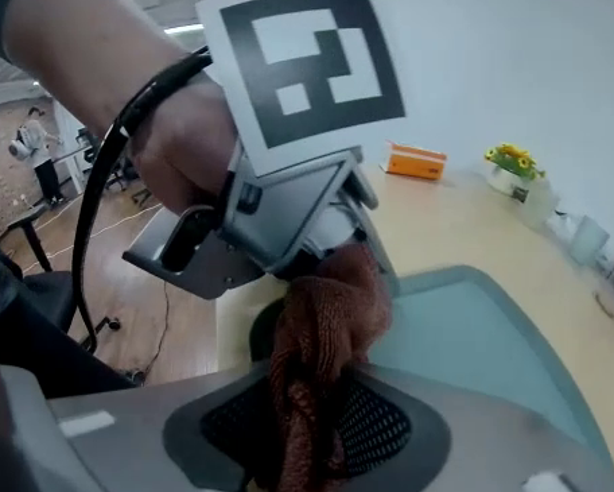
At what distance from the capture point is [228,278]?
0.126 meters

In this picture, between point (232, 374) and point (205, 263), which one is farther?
point (205, 263)

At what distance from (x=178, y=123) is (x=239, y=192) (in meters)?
0.048

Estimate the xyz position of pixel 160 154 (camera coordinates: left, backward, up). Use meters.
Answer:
(0.076, -0.089, 0.049)

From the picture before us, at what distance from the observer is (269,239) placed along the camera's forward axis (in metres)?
0.098

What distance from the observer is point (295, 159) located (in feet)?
0.281

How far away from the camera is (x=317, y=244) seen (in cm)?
11.5

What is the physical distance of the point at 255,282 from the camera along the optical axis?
17.9 cm

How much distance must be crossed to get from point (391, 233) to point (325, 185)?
7.53 inches

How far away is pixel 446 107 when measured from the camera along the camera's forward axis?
2.608 ft

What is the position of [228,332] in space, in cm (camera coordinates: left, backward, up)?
(5.9, -13.8, -6.4)

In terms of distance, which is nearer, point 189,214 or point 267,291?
point 189,214

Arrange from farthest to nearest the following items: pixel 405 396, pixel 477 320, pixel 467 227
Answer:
pixel 467 227 > pixel 477 320 > pixel 405 396

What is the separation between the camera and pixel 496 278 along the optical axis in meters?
0.193

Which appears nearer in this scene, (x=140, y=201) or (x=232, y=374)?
(x=232, y=374)

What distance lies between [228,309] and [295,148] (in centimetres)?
13.1

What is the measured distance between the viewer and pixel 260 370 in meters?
0.068

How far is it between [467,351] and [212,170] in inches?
8.46

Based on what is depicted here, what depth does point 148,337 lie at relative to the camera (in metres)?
0.850

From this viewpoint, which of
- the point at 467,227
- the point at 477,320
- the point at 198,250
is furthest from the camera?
the point at 467,227

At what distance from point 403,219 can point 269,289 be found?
229 mm

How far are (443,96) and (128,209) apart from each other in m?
3.024

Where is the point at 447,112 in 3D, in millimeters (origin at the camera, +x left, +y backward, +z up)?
(-693, -797, 681)
